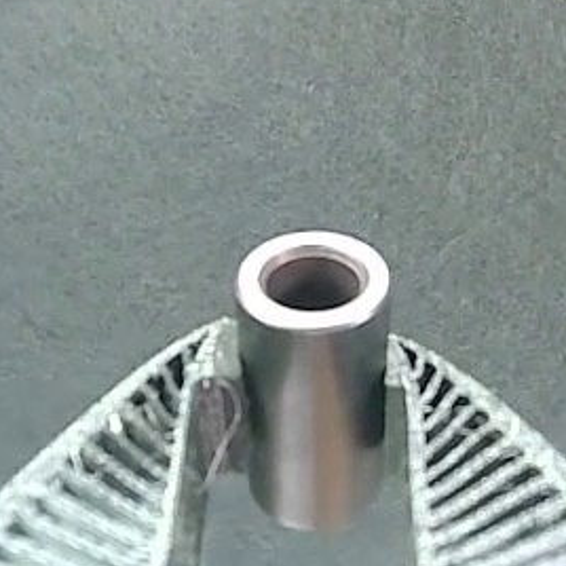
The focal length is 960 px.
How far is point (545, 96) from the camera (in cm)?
35.0
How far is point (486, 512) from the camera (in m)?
0.096
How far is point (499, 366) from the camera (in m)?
0.289
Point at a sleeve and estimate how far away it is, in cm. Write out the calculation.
Position in the image: (311, 412)
Endpoints: (312, 231), (312, 529)
Apparent size = 529 - 231 = 298 px
Actual size ≈ 4.1 cm
Distance = focal length · actual size / apparent size = 960 · 4.1 / 298 = 13.2 cm
